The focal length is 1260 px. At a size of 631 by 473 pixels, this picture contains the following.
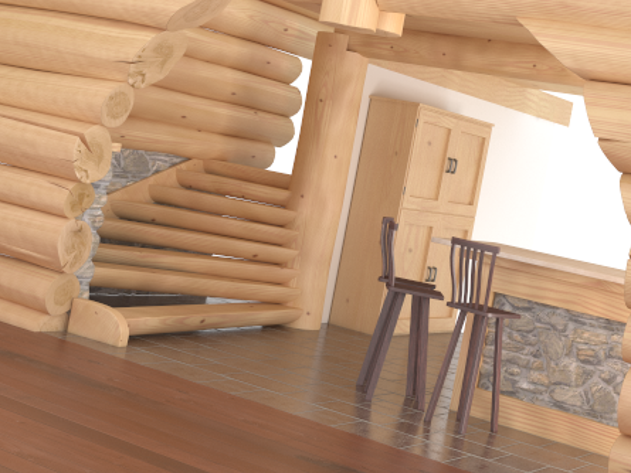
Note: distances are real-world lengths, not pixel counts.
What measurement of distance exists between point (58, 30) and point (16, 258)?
6.04ft

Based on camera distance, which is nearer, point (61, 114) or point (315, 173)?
point (61, 114)

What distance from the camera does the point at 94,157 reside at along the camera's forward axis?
965 cm

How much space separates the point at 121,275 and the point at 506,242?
24.3ft

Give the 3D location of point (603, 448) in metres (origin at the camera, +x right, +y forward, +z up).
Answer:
(2.03, 8.97, -1.49)

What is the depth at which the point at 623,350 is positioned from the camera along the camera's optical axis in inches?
284

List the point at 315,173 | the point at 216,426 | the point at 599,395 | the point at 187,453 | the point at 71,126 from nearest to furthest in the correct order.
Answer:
the point at 187,453, the point at 216,426, the point at 599,395, the point at 71,126, the point at 315,173

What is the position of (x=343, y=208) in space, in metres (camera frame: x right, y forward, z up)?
(0.29, 12.97, 0.29)

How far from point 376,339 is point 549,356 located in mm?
1400

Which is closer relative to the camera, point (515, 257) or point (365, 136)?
point (515, 257)

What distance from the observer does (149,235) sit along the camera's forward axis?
11658 mm

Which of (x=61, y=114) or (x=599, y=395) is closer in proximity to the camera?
(x=599, y=395)

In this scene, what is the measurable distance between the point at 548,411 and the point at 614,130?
2.73 meters

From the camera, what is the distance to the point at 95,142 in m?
9.63

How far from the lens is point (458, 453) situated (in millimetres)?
8144

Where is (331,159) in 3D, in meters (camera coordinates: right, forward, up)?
(0.15, 12.30, 0.76)

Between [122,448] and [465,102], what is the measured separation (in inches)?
353

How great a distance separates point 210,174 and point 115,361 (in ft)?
13.1

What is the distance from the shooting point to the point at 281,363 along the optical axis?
33.6 feet

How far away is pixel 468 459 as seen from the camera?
8040 millimetres

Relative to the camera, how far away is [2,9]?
33.4 ft

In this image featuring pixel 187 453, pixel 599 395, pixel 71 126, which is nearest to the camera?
pixel 187 453

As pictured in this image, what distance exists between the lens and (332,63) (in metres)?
12.2
